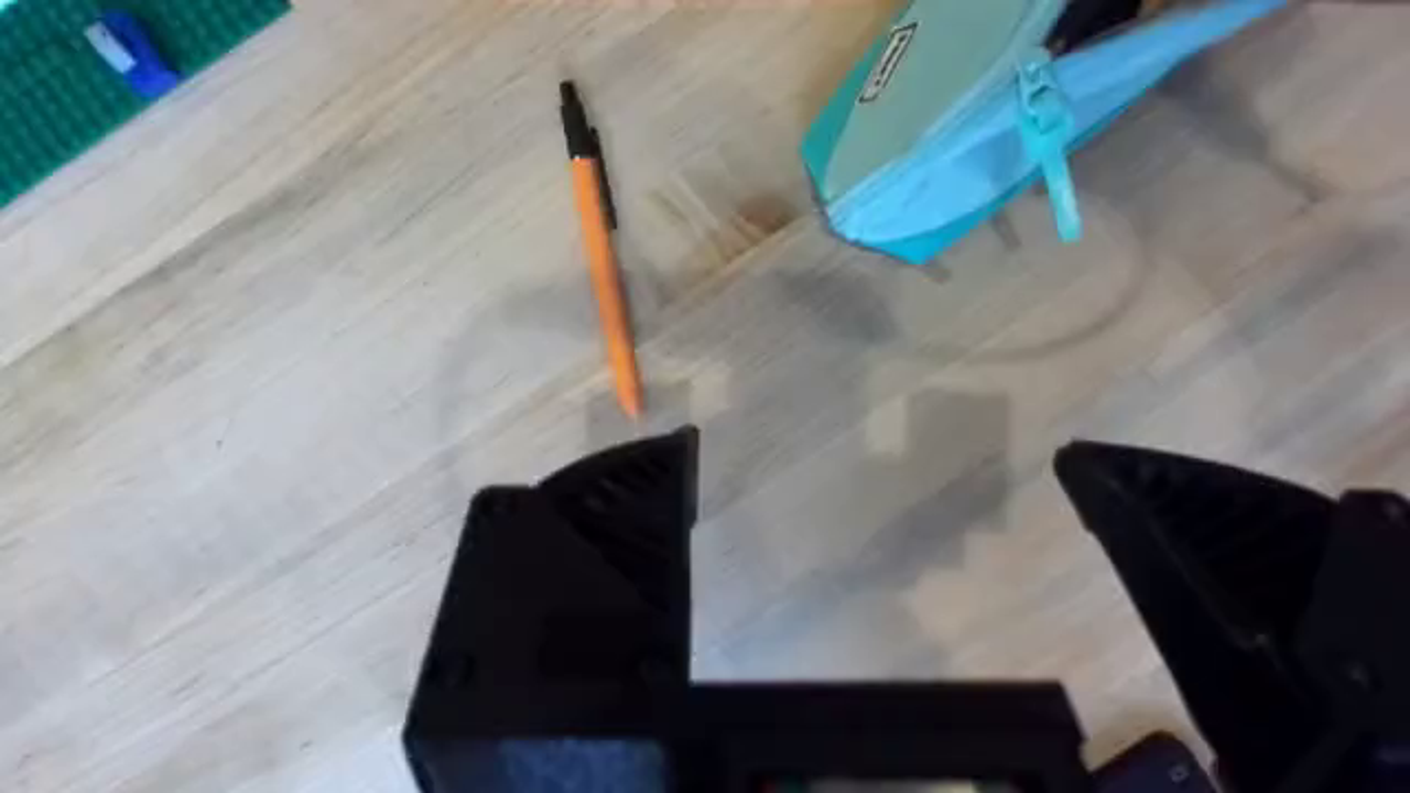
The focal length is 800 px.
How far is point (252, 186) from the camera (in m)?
0.352
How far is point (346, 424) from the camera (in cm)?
35.7
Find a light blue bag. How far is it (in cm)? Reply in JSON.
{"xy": [957, 117], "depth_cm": 26.6}
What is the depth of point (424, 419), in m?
0.357
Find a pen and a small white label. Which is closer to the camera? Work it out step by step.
Pen: at (584, 146), depth ≈ 34.6 cm
Small white label: at (904, 34), depth ≈ 31.4 cm
Compare the depths: 31.4 < 34.6
Answer: small white label
